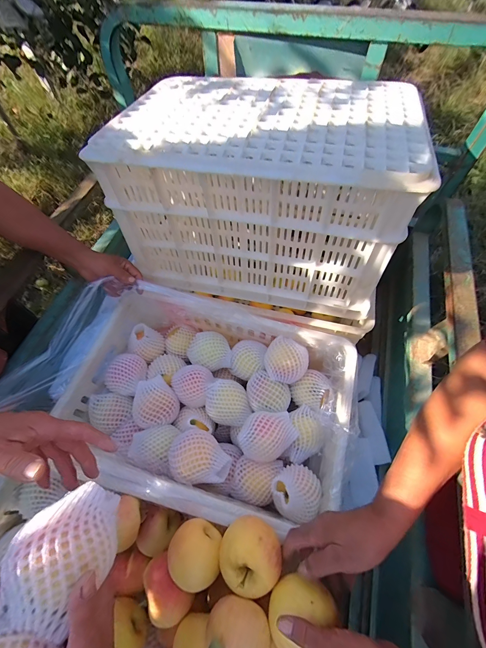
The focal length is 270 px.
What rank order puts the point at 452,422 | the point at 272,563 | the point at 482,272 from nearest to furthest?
the point at 452,422
the point at 272,563
the point at 482,272

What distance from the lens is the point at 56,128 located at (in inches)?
80.10

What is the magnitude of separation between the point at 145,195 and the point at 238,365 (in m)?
0.38

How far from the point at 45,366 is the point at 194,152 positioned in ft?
1.50

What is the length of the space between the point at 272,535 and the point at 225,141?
1.828 feet

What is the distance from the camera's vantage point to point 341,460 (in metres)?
0.45

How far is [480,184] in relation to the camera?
6.573 feet

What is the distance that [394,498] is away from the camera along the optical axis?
0.31m

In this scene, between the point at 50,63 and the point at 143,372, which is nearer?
the point at 143,372

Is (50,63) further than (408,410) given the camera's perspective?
Yes

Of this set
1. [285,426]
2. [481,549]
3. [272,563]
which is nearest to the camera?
[481,549]

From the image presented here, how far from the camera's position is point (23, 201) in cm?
50.4

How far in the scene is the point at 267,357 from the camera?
1.919 feet

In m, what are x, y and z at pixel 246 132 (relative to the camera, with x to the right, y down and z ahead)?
(0.005, -0.287, 0.410)

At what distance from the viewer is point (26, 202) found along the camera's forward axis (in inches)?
19.85

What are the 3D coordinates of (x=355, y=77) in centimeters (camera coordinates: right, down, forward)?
(21.6, -47.4, 52.8)

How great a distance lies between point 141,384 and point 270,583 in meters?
0.39

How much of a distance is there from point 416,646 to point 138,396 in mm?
562

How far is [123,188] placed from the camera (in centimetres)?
46.6

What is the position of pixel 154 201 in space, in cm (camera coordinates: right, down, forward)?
(-15.3, -21.1, 47.2)

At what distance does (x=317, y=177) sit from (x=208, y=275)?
0.30 m

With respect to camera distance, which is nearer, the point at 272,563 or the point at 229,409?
the point at 272,563

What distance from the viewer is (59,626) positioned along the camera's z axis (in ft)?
0.75
